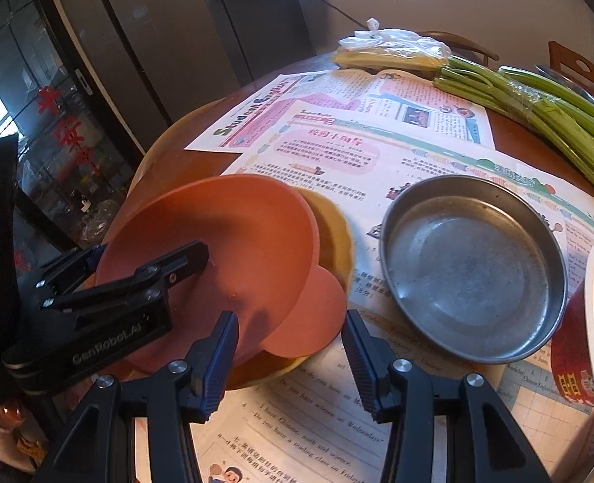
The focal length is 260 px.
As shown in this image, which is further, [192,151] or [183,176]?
[192,151]

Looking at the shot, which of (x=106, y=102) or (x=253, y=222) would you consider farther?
(x=106, y=102)

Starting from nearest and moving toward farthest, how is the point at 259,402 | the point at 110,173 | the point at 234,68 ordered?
the point at 259,402 → the point at 234,68 → the point at 110,173

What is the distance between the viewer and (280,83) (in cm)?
40.6

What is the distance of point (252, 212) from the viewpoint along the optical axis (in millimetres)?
172

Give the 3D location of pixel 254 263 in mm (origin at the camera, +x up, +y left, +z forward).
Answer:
(-14, 27, 160)

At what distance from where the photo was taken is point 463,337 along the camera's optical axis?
11.6cm

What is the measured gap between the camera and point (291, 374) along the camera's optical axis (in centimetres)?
13.1

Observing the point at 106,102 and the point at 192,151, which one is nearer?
the point at 192,151

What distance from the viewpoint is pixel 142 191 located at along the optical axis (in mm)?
294

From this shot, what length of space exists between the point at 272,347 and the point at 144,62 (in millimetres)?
1166

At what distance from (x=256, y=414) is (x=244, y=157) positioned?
0.783 ft

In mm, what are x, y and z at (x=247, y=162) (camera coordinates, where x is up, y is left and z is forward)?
(83, 51, 256)

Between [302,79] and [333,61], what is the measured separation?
0.065m

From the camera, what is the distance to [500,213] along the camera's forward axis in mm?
155

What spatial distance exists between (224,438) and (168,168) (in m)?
0.320

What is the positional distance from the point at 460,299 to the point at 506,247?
0.061 meters

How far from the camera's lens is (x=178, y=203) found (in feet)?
0.595

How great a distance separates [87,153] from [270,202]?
161.7 cm

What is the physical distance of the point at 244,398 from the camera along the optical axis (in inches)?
4.97

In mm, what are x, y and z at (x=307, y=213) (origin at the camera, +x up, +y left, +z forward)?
(16, -6, 144)

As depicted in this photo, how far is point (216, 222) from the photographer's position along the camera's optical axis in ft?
0.589

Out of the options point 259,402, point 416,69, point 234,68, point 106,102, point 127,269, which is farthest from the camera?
point 106,102
